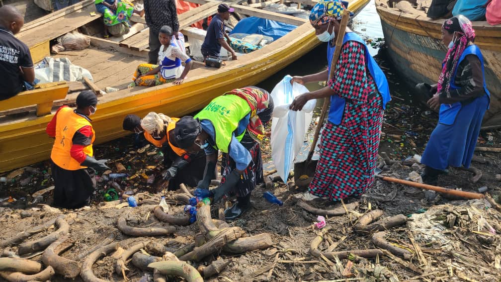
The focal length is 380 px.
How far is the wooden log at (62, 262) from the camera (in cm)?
285.7
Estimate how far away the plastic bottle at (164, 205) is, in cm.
381.4
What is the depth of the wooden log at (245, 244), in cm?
303.9
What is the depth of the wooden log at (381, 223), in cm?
326.2
